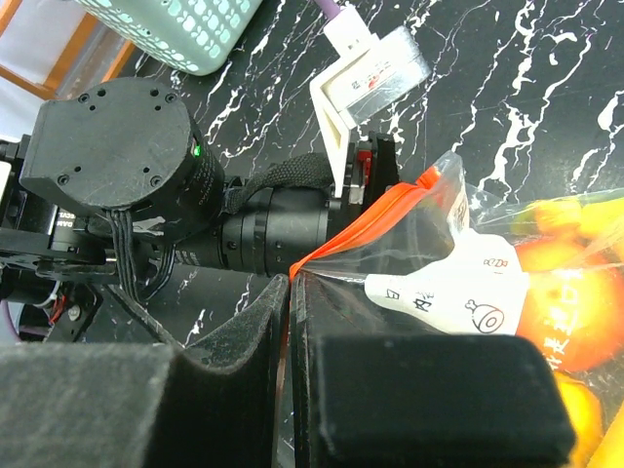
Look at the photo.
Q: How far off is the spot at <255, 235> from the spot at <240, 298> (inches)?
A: 7.5 inches
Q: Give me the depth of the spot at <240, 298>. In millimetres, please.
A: 377 millimetres
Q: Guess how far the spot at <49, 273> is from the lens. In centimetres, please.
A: 22.1 centimetres
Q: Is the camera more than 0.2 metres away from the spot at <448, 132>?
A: yes
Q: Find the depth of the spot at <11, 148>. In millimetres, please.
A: 199 millimetres
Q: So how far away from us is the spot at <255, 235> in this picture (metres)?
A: 0.202 metres
